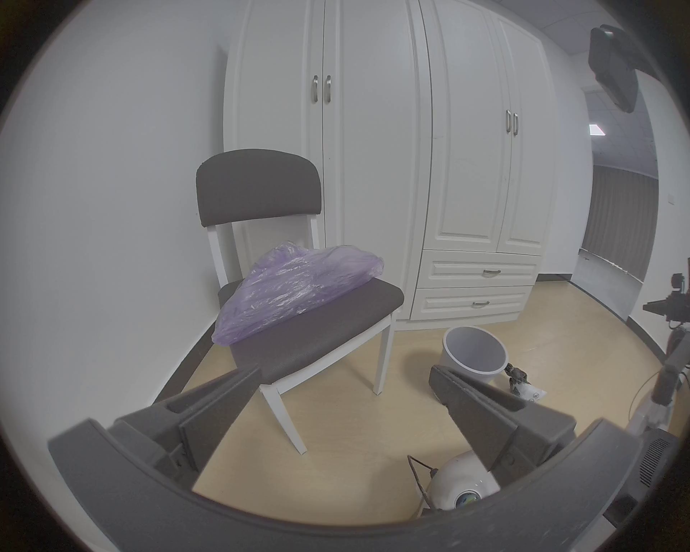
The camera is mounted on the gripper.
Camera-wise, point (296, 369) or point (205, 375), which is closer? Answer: Going with point (296, 369).
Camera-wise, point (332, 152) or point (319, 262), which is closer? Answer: Going with point (319, 262).
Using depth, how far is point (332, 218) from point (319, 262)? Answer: approx 35.9 centimeters
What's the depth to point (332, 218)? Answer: About 68.9 centimeters.
